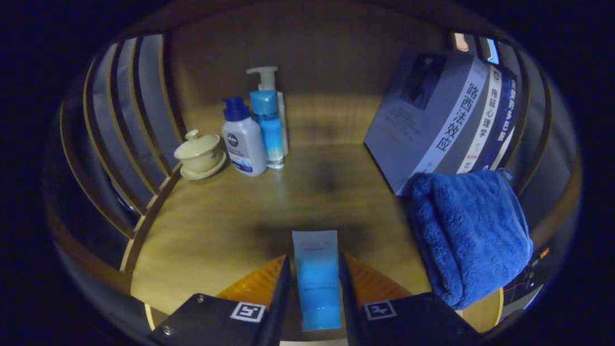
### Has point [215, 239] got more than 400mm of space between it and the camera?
no

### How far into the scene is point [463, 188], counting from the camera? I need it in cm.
14.3cm or so.

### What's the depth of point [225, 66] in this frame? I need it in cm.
23.4cm.

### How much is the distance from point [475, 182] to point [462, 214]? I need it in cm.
roughly 8.4cm

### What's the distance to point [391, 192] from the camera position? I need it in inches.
9.4in or so.

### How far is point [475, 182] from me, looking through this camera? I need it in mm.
About 156mm from the camera.

